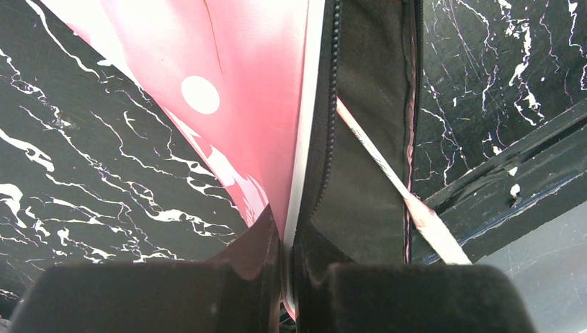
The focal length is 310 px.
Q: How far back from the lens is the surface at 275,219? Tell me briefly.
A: The surface at 275,219 appears at a camera distance of 4.5 inches.
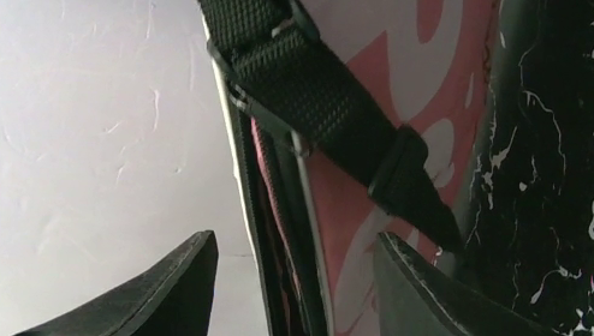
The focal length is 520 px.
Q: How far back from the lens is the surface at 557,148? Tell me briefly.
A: The surface at 557,148 appears at a camera distance of 12.0 inches.
